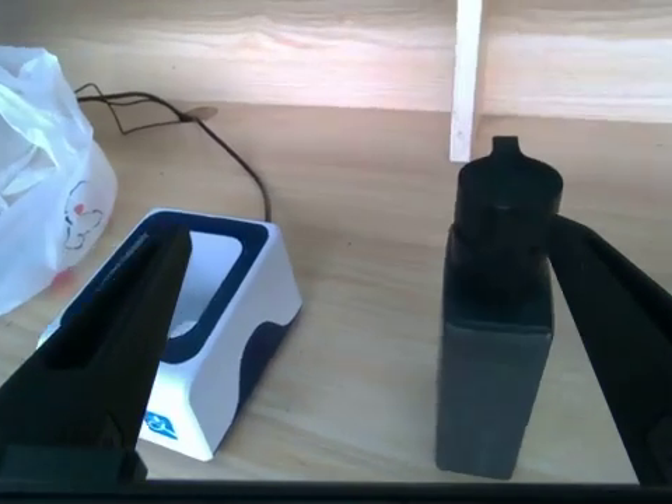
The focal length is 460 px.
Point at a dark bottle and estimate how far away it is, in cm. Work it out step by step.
Pixel: (496, 296)
Opposite edges: (443, 303), (552, 311)
Span in the image = √((552 − 443)² + (311 − 303)²) = 109 px
Real span ≈ 3.1 cm
Distance from the camera = focal length × real span / span in the image = 460 × 3.1 / 109 = 13.1 cm
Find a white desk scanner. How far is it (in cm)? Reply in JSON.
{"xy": [241, 298], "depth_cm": 22.0}
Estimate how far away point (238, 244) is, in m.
0.24
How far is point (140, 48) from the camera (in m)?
0.59
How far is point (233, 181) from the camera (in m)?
0.44
